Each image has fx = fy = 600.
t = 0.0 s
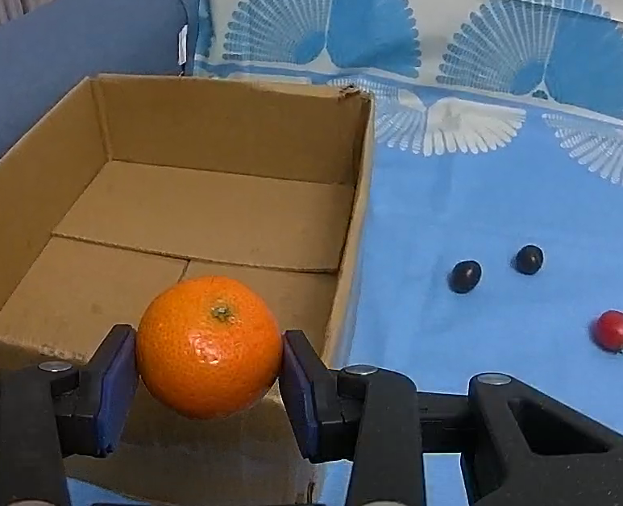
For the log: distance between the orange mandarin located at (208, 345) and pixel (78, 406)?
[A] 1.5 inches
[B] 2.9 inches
A
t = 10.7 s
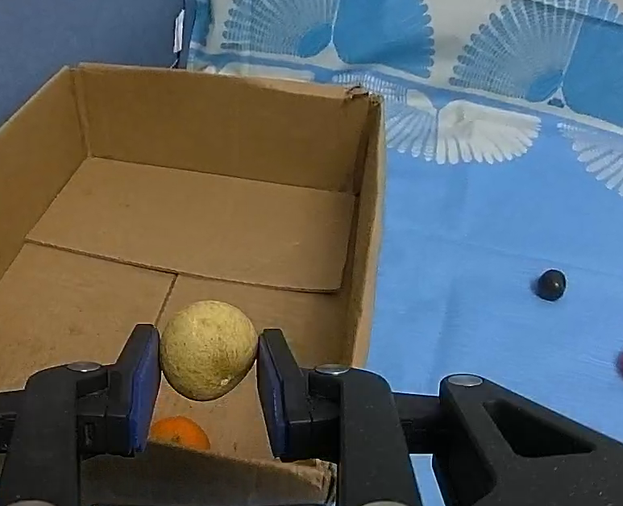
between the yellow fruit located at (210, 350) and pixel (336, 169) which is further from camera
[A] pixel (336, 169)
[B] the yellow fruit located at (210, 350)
A
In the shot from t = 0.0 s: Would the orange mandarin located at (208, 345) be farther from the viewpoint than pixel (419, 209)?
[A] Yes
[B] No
B
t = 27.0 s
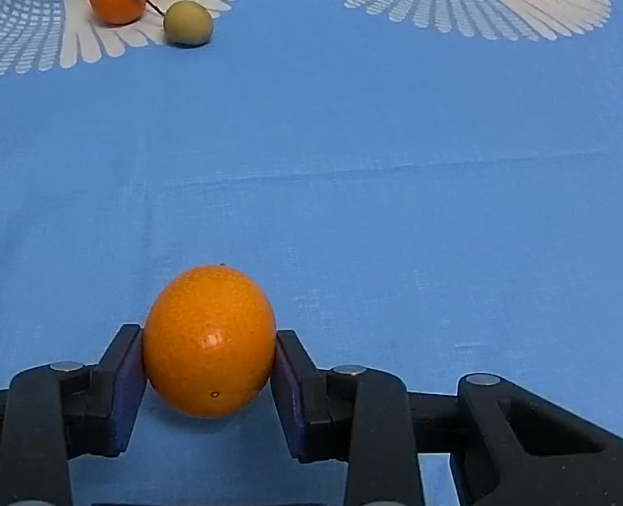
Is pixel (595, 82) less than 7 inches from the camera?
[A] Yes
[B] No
B
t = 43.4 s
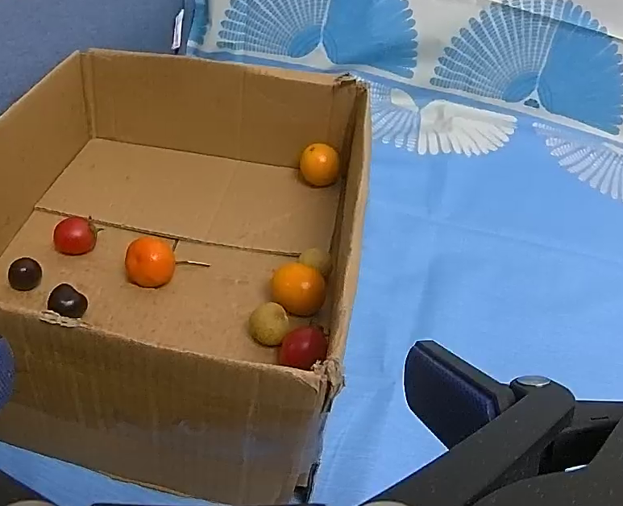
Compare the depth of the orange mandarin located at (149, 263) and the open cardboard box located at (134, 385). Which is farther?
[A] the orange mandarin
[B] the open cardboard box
A
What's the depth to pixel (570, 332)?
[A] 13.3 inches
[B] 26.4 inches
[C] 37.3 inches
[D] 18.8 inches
D
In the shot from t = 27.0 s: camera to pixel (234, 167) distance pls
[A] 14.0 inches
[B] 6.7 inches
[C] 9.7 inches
C
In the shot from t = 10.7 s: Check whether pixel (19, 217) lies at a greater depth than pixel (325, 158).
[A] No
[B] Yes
A
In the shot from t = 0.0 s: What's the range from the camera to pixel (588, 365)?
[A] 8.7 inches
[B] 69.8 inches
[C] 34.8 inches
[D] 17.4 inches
D
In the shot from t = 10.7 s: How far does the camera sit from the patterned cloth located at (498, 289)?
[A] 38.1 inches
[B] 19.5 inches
B
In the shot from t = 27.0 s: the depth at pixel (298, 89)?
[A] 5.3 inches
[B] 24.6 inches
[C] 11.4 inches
C
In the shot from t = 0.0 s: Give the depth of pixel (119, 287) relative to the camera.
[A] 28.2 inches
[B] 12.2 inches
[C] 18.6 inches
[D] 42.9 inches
C
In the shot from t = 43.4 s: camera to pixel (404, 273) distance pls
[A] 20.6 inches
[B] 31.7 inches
A
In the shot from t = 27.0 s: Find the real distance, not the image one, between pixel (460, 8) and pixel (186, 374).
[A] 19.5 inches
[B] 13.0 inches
B
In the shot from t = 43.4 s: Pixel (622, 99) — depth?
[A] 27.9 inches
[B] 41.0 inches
A
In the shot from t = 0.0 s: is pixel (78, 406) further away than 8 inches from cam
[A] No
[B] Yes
A
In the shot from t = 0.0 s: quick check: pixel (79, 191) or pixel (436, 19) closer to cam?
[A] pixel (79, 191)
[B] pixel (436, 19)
A
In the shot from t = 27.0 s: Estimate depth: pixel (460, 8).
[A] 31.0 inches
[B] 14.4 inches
B
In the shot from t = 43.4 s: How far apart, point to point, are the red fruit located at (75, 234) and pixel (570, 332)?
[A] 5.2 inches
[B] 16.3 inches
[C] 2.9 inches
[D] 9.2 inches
B
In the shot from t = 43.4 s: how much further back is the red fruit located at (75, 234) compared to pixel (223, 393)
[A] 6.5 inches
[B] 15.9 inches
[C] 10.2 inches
A
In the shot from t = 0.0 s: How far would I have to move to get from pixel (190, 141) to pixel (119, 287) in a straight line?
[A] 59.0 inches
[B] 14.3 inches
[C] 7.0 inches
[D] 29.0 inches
C
